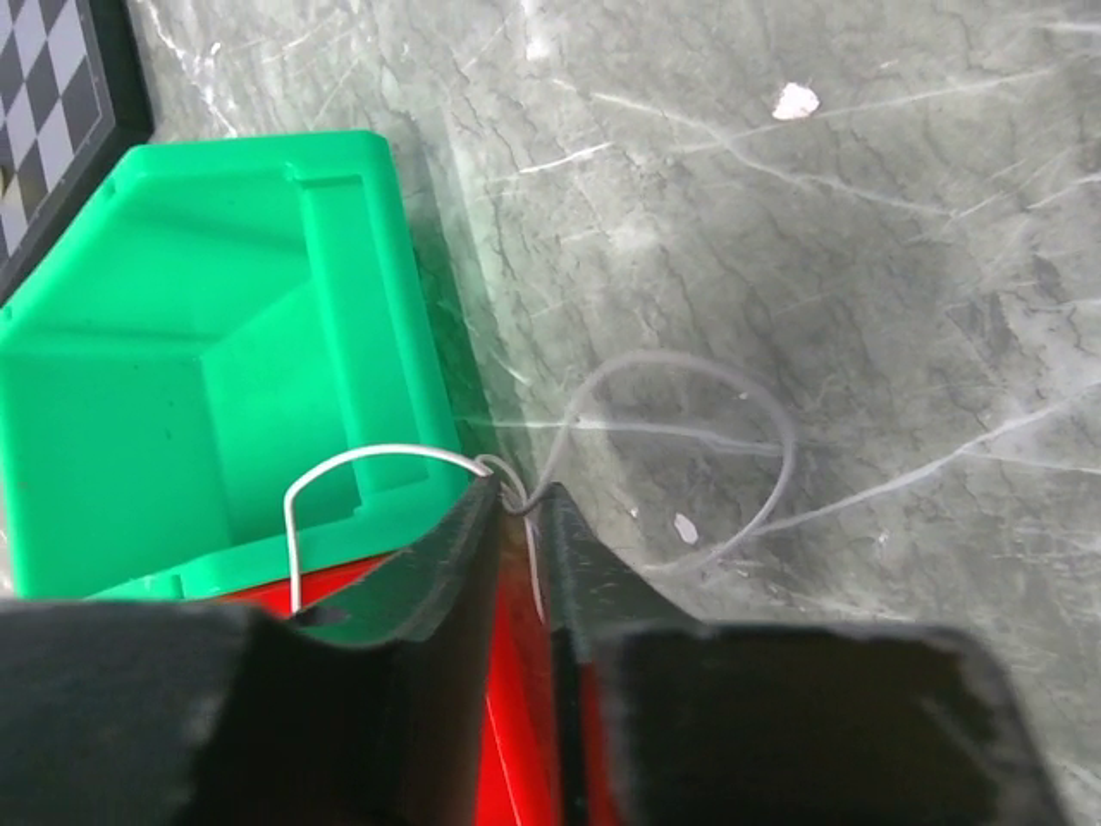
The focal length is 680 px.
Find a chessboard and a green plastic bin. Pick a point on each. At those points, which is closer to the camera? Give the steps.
Chessboard: at (74, 102), depth ≈ 33.5 cm
Green plastic bin: at (219, 331), depth ≈ 28.7 cm
Comparison: 28.7 < 33.5
Answer: green plastic bin
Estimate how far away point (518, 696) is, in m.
0.181
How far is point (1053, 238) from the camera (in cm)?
12.9
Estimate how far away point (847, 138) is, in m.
0.150
